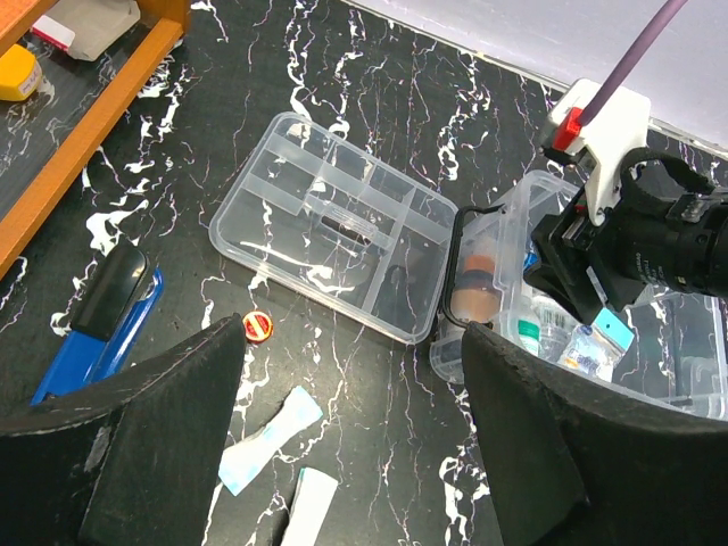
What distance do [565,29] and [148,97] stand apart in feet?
1.67

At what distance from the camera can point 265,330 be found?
358 mm

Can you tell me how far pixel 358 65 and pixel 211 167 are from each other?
0.22 metres

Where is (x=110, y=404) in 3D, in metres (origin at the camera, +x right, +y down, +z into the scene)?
(-0.044, 0.023, 0.079)

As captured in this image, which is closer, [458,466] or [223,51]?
[458,466]

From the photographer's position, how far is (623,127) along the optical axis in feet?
0.87

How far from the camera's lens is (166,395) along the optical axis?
0.301 feet

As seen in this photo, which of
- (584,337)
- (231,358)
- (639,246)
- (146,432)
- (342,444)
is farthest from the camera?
(584,337)

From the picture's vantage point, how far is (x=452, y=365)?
38.7 cm

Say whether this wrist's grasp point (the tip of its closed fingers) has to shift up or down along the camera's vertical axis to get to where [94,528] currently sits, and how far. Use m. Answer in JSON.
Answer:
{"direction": "down", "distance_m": 0.022}

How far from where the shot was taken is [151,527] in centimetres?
8.6

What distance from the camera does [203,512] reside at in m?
0.11

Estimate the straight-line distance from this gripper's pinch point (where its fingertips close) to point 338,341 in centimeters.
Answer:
23.8

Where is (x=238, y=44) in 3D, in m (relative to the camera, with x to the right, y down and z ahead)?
(-0.119, -0.233, 0.447)

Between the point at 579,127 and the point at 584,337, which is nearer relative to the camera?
the point at 579,127

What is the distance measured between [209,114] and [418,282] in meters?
0.25

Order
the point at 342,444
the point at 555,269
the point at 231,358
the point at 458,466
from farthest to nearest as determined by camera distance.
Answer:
the point at 458,466
the point at 342,444
the point at 555,269
the point at 231,358

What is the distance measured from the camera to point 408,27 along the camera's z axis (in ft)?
1.79

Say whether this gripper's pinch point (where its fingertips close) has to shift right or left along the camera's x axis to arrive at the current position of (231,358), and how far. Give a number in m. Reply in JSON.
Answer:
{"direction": "left", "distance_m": 0.036}

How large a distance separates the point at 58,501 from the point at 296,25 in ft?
1.71

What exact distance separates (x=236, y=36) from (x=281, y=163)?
0.15 m

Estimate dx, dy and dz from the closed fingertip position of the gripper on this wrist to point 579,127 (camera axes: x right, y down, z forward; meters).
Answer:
(0.127, -0.102, 0.099)

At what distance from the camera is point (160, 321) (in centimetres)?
34.0

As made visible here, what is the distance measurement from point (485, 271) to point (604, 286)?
0.09 m

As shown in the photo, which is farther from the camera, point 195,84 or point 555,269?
point 195,84

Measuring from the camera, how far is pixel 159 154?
15.02 inches

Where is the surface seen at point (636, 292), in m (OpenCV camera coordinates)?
(0.201, 0.012, 0.316)
